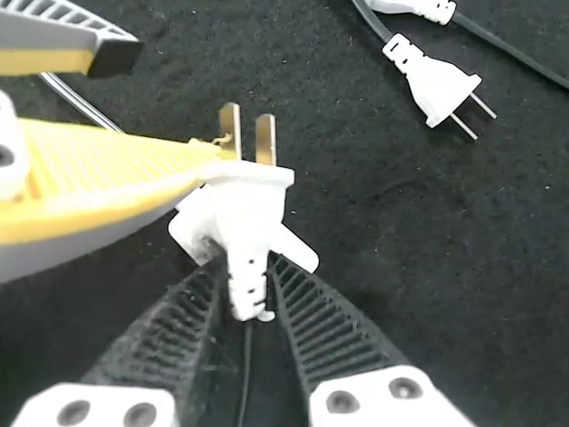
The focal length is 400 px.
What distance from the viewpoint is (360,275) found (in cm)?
15.6

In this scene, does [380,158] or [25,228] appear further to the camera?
[380,158]

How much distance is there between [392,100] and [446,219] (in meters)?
0.053

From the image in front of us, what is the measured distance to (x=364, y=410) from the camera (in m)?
0.068

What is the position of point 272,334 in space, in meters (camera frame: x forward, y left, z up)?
(0.150, 0.003, -0.047)

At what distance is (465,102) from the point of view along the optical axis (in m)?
0.169

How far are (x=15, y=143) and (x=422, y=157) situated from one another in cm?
14.2

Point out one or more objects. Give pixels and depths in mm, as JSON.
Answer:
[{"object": "white two-prong plug", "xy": [238, 213], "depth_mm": 100}]

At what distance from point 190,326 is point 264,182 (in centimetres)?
3.8

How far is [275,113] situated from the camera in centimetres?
16.4

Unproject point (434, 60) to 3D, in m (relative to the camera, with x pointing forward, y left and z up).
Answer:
(0.160, -0.061, 0.058)

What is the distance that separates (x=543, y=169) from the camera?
0.168 meters

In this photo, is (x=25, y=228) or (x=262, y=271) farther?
(x=262, y=271)

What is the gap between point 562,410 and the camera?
152mm

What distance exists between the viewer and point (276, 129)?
163 millimetres

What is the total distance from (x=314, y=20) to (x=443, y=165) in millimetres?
81

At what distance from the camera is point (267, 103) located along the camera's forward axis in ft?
0.538

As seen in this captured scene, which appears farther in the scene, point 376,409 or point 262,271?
point 262,271
